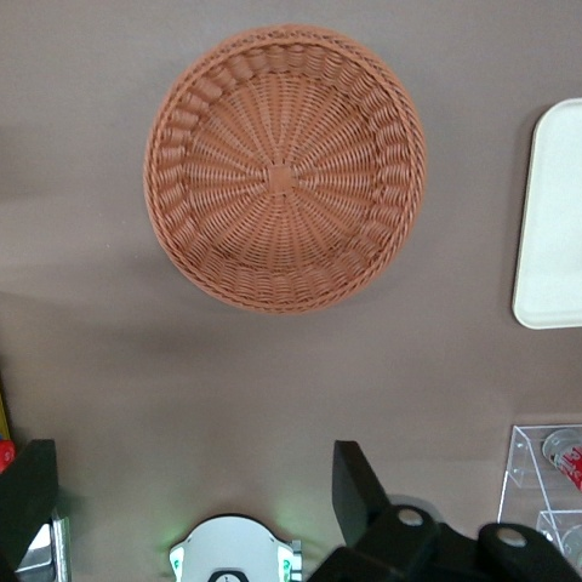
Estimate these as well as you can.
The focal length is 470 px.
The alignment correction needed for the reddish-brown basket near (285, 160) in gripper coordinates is 0.072 metres to the right and 0.142 metres up.
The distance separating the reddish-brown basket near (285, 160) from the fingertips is 0.419 metres.
